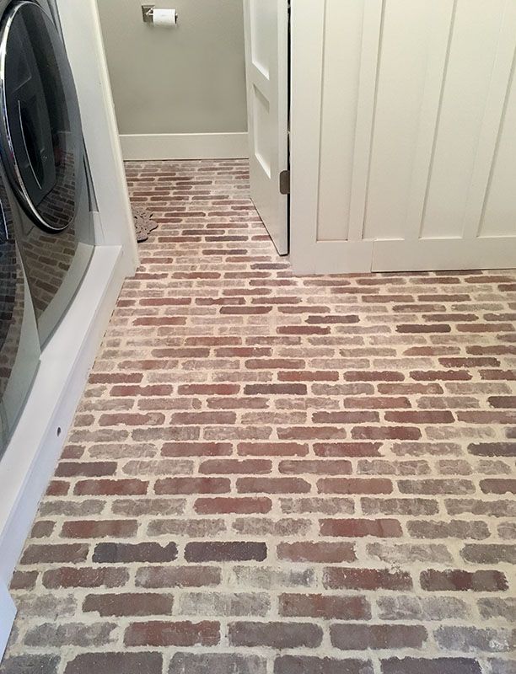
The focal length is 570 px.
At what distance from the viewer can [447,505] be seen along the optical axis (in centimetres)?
137

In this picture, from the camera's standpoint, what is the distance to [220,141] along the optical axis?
3221mm

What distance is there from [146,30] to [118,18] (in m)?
0.14

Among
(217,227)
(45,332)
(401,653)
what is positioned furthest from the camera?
(217,227)

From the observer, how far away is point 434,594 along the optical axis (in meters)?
1.20

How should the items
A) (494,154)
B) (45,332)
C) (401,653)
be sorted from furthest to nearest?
1. (494,154)
2. (45,332)
3. (401,653)

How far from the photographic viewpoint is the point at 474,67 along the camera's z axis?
1.82 m

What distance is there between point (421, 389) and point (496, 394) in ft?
0.70

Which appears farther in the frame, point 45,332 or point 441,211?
point 441,211

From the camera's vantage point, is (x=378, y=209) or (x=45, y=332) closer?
(x=45, y=332)

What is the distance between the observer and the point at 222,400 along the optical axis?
168 centimetres

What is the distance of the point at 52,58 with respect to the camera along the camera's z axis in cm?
164

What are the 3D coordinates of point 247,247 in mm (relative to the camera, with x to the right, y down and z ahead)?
(-45, -382, 2436)

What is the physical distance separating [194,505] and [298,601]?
338 mm

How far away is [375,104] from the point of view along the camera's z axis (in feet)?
6.21

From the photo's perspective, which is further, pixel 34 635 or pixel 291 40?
pixel 291 40

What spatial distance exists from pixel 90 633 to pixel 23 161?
110 cm

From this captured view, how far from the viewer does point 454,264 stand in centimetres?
223

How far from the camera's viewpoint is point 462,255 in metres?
2.22

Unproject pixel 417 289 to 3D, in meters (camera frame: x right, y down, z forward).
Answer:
(0.60, -0.18, 2.15)

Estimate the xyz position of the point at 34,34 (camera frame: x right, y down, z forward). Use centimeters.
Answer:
(-59, -81, 152)

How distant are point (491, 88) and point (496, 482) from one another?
1257mm

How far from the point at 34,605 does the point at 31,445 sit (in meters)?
0.35
